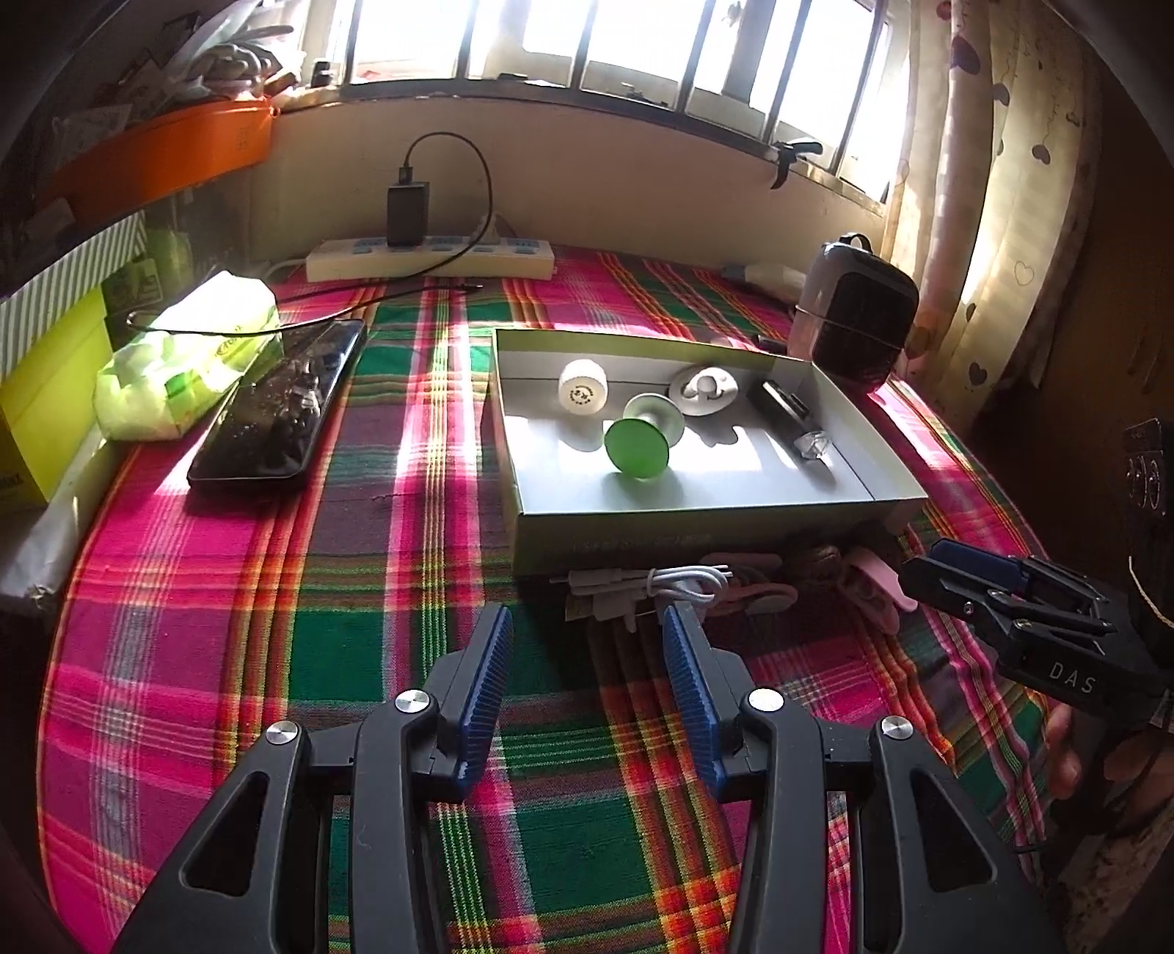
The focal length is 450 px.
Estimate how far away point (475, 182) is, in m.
0.436
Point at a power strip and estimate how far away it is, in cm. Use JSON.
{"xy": [336, 260], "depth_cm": 35.0}
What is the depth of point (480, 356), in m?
0.287
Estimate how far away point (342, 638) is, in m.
0.143
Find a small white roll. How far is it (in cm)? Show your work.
Position in the image: (580, 382)
Endpoints: (582, 359), (582, 415)
Apparent size = 415 - 359 = 56 px
Actual size ~ 3.2 cm
Depth = focal length * actual size / apparent size = 450 * 3.2 / 56 = 25.7 cm
